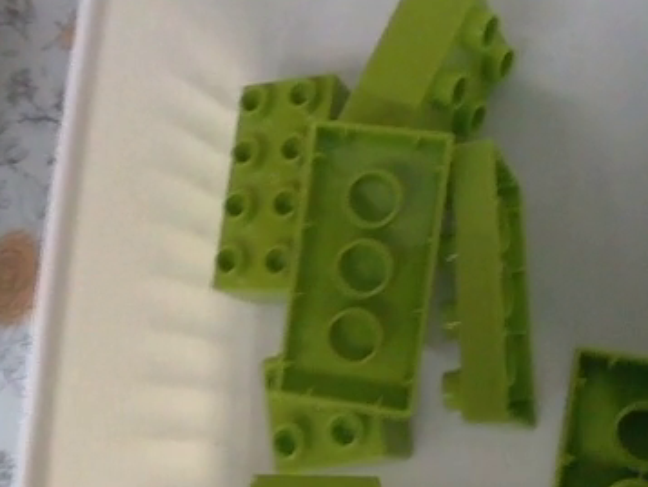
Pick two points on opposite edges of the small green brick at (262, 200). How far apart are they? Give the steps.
Actual size ≈ 6.4 cm
Opposite edges: (235, 293), (298, 79)
Size in the image = √((298 − 235)² + (293 − 79)²) = 223 px
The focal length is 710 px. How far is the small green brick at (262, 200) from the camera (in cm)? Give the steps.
Depth = focal length × actual size / size in the image = 710 × 6.4 / 223 = 20.4 cm
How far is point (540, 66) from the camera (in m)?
0.19
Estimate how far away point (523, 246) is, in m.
0.17
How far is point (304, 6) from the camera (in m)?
0.23
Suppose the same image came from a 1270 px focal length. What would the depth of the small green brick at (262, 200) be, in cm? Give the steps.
Depth = focal length × actual size / size in the image = 1270 × 6.4 / 223 = 36.4 cm
